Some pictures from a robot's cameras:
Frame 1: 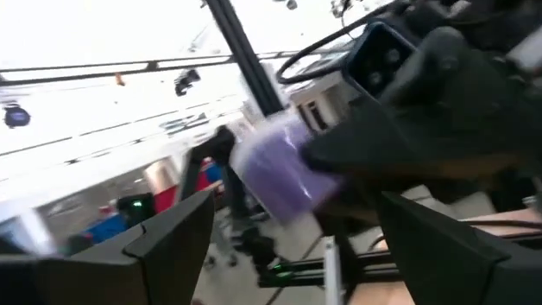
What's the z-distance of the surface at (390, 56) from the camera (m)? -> It's 0.18 meters away.
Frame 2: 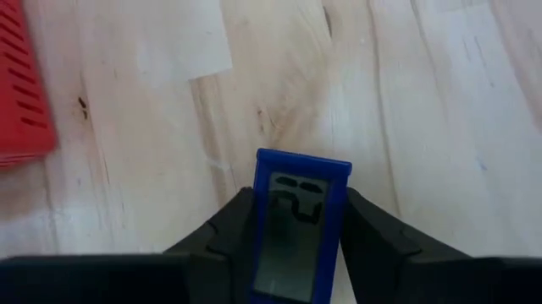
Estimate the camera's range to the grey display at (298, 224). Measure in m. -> The depth is 0.09 meters.
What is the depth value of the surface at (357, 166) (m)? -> It's about 0.10 meters away.
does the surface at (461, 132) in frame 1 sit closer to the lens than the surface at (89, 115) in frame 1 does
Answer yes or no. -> yes
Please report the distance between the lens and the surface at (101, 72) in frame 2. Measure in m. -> About 0.12 meters.
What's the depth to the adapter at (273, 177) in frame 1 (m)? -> The camera is 0.12 meters from the adapter at (273, 177) in frame 1.
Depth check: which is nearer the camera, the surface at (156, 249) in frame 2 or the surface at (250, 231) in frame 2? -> I'd say the surface at (250, 231) in frame 2.
